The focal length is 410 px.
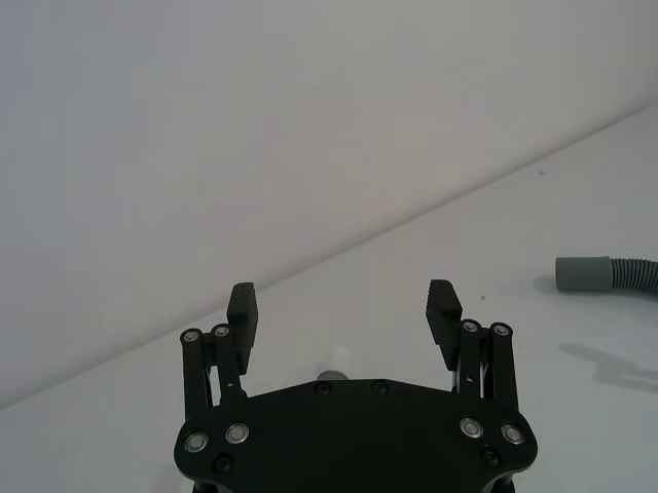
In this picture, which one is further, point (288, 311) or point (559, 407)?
point (288, 311)

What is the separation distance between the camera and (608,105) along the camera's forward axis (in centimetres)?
69.1

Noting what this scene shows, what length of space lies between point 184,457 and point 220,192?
1.069ft

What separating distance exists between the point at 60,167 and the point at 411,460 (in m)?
0.33

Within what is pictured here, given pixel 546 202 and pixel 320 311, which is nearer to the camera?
pixel 320 311

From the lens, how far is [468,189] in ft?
1.96

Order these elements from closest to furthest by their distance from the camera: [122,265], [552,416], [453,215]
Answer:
1. [552,416]
2. [122,265]
3. [453,215]

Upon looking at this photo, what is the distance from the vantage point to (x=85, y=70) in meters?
0.29

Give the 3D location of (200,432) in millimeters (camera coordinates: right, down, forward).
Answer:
(-31, 45, 97)

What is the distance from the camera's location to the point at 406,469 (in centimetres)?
8.8

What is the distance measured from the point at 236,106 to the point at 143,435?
0.929 ft

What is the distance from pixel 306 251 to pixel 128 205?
0.20 meters

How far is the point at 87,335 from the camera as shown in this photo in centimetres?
36.6

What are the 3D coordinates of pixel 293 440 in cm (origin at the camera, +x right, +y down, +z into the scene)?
(-0.8, 4.5, 9.5)

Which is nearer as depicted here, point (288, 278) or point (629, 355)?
point (629, 355)

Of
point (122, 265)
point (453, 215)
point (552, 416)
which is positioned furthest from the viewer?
point (453, 215)

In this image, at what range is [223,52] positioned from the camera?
343 millimetres

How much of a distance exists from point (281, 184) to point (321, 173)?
2.07 inches

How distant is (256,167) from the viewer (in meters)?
0.41

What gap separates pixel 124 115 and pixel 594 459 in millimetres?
405

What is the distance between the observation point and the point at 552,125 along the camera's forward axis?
645 millimetres

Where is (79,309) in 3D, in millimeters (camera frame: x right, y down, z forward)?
(-219, 54, 353)

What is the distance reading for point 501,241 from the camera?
466 mm
